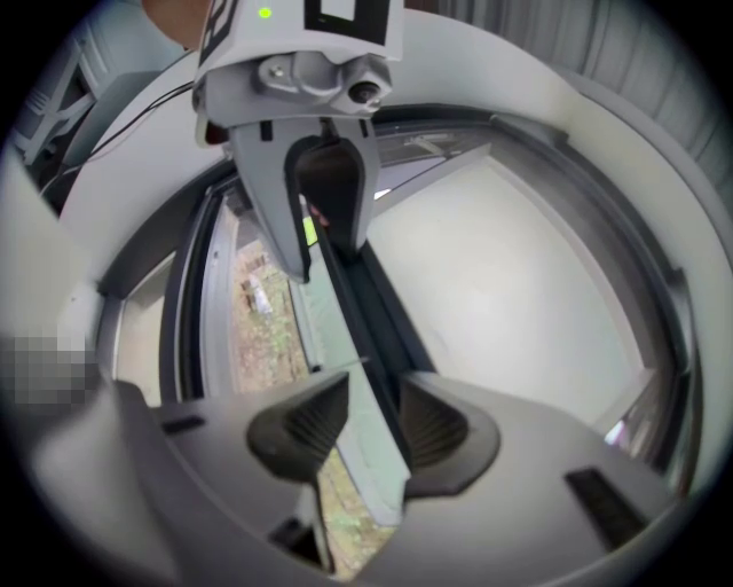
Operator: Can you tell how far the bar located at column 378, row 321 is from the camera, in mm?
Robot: Approximately 121 millimetres.
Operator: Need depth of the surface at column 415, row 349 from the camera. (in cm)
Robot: Approximately 10.5 centimetres.
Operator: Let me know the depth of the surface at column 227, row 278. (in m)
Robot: Approximately 0.286 metres.
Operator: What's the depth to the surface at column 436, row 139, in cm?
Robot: Approximately 34.9 centimetres.
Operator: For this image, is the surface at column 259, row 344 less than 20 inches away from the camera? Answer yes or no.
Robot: No.
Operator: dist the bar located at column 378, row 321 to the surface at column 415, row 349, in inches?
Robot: Approximately 1.3 inches.
